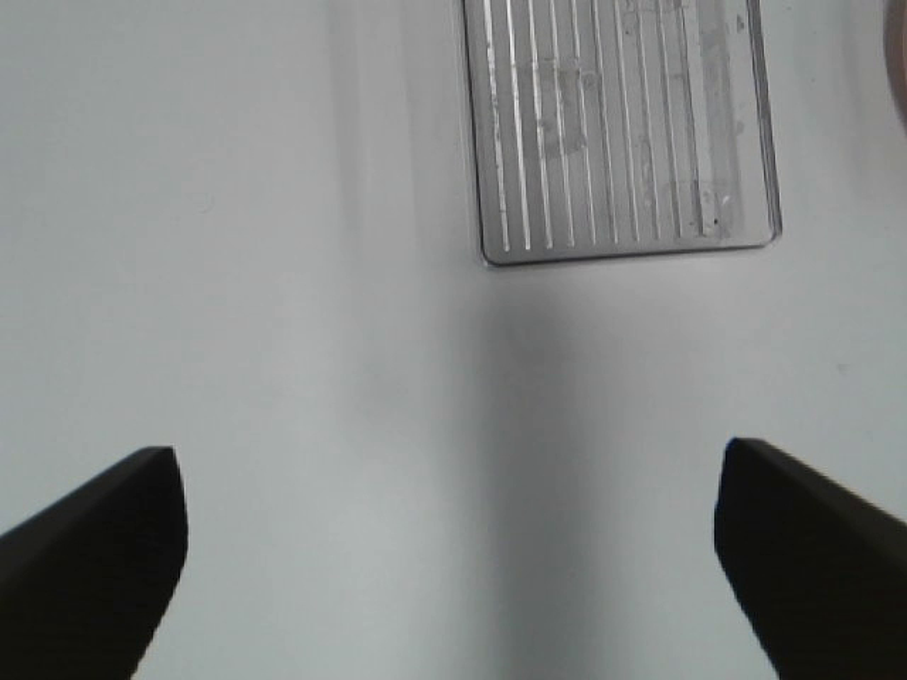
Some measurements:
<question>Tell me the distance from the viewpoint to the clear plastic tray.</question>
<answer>35.6 centimetres</answer>
